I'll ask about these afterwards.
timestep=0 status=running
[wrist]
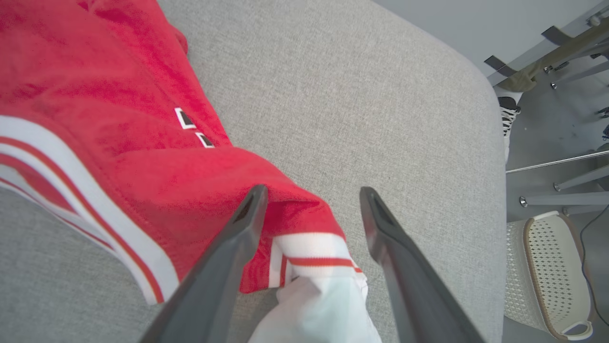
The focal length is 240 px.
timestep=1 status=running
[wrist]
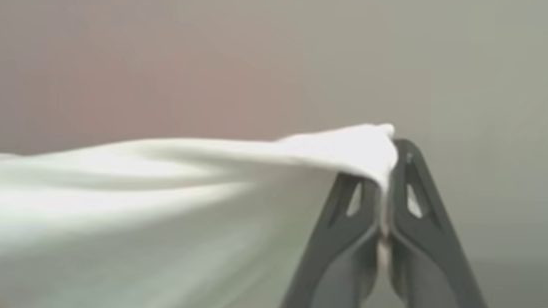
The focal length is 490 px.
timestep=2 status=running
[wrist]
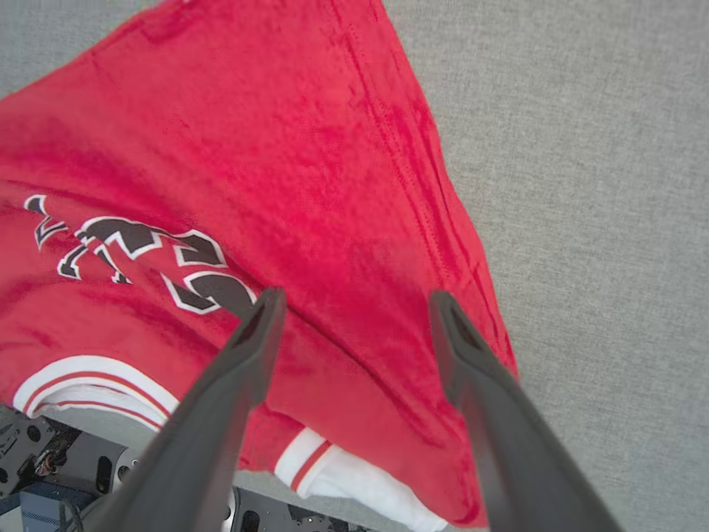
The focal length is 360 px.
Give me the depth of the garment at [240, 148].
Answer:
18.8 cm
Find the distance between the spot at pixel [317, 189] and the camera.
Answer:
18.6 cm
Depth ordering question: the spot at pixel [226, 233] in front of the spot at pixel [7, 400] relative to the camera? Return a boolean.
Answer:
true
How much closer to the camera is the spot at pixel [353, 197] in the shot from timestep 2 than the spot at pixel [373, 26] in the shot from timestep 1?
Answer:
10.0 cm
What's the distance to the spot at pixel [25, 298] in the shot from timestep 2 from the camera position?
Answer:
20.9 cm
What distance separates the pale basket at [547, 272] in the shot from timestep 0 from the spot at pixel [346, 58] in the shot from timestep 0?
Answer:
81.0 cm
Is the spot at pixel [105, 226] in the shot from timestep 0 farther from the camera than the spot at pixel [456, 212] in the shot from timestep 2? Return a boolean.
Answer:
false
